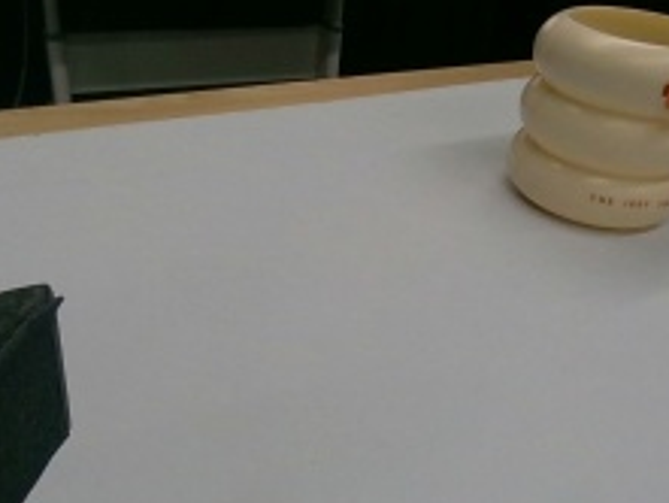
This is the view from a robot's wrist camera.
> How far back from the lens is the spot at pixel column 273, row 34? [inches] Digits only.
72
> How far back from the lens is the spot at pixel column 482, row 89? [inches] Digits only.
22
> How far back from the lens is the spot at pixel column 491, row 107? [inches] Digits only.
21
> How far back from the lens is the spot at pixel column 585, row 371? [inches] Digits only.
10
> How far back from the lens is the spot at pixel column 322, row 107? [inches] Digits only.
19
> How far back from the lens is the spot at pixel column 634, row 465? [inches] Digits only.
9
